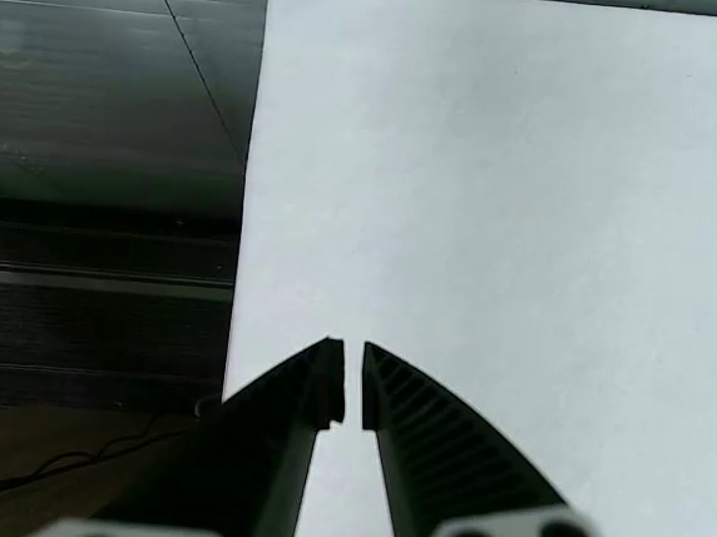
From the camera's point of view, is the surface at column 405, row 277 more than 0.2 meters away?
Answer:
yes
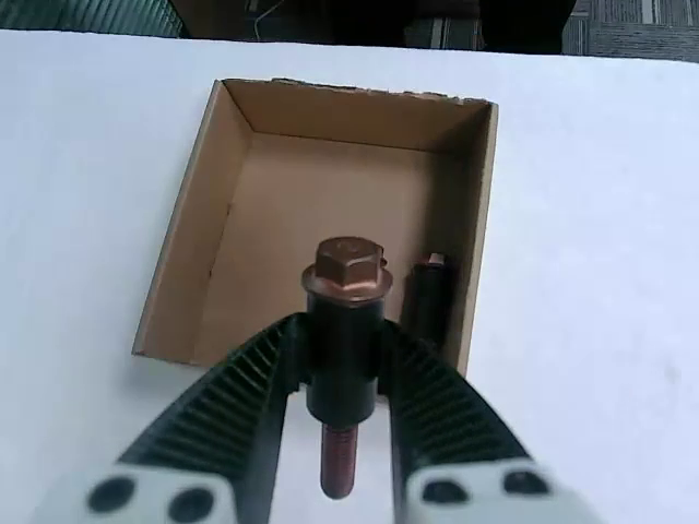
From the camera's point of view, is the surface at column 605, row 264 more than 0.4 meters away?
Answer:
no
